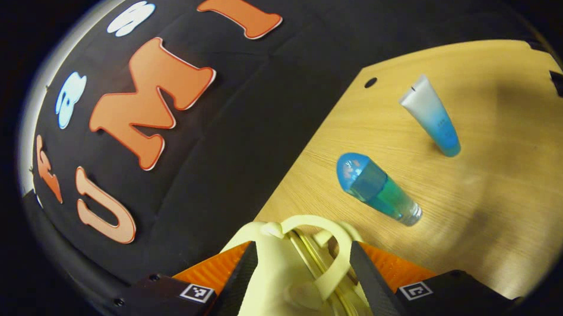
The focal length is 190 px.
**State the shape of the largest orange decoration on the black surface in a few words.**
A letter M

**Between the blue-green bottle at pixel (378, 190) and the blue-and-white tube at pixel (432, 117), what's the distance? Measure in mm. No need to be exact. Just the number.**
122

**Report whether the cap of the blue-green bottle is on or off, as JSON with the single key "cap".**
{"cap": "on"}

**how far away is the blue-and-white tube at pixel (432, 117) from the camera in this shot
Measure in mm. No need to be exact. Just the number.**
162

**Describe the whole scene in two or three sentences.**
A wide-angle camera looks down on a light wooden surface holding a bottle and a tube. To the left is a large black surface decorated with orange and pale blue letters. At the bottom edge, a pale yellow object sits between the black and orange fingers of the gripper.

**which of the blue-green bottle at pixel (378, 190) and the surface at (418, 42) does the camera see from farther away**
surface at (418, 42)

